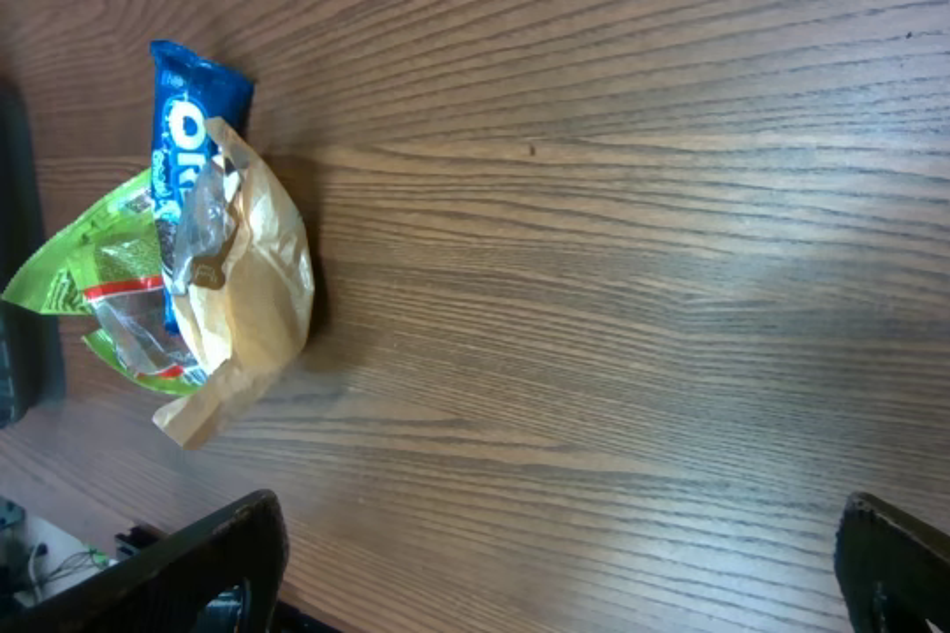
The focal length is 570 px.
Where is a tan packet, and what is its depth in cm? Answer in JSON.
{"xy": [240, 317], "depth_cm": 33.0}
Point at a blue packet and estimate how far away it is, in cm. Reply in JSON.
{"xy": [204, 90], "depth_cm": 37.0}
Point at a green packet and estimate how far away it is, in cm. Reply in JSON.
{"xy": [92, 273], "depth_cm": 39.5}
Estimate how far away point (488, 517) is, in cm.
35.6
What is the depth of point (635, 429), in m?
0.298
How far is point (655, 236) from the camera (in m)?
0.276
